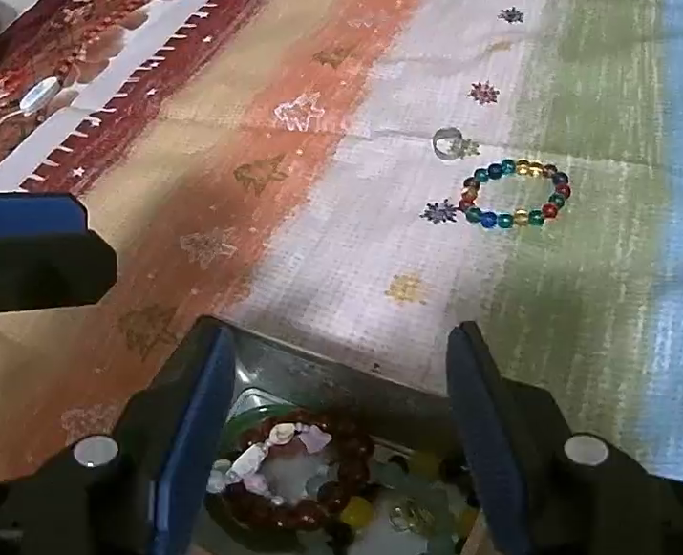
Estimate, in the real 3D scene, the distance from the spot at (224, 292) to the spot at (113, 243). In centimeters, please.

10.6 cm.

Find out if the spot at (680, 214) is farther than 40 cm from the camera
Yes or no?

No.

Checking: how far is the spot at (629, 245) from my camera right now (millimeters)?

303 mm.

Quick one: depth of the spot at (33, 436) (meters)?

0.301 m.

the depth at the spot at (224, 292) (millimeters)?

342 mm.

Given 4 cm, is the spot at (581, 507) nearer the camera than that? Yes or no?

No.

